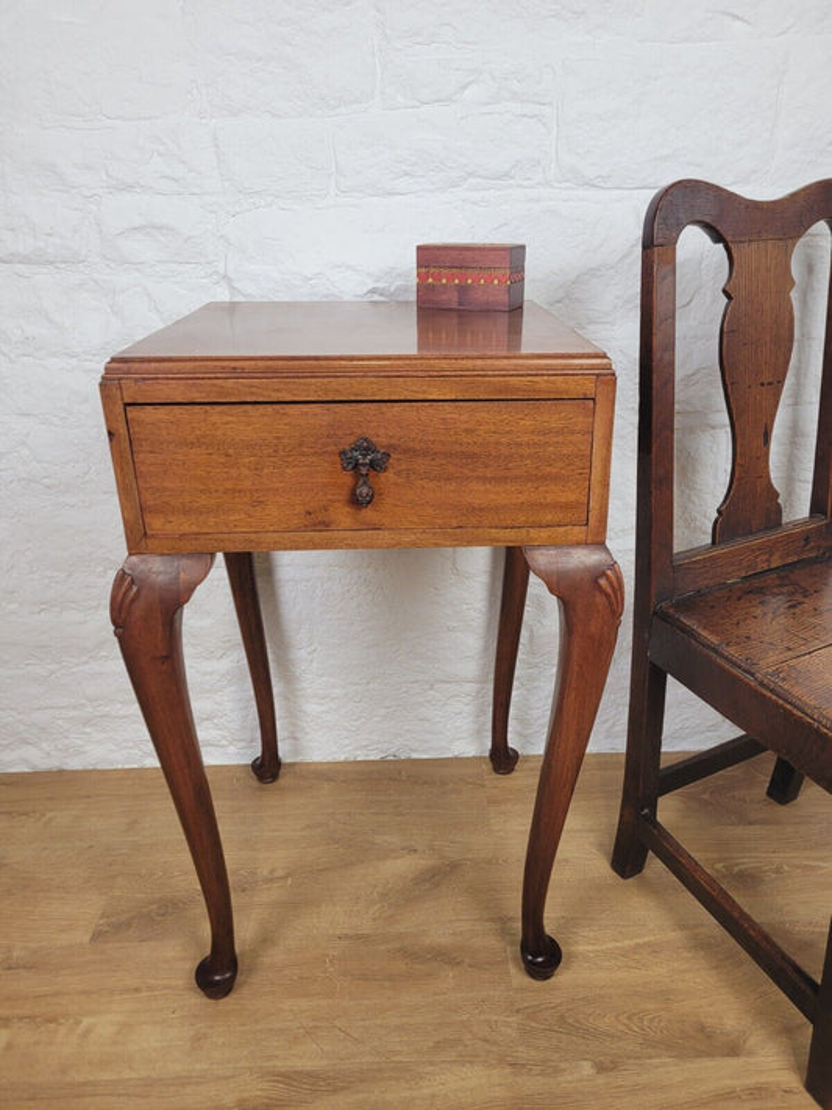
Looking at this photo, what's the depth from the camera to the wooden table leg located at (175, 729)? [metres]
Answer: Looks like 1.21 metres.
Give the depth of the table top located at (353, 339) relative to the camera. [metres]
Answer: 1.19 metres, roughly.
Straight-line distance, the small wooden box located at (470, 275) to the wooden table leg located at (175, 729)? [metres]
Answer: Somewhere around 0.58 metres.
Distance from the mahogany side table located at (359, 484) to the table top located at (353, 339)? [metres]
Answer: About 0.16 metres apart.
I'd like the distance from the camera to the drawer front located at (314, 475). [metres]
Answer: About 1.14 metres from the camera.
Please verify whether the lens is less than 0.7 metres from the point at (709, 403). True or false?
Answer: False
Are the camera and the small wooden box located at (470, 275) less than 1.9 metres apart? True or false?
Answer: True
